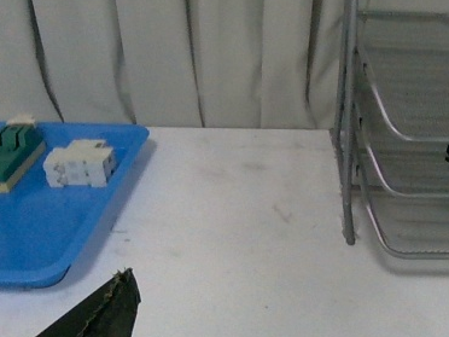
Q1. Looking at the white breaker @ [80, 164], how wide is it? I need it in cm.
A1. Somewhere near 8.6 cm.

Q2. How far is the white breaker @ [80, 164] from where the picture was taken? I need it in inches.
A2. About 23.6 in.

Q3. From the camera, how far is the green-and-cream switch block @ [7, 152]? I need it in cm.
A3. 62.8 cm from the camera.

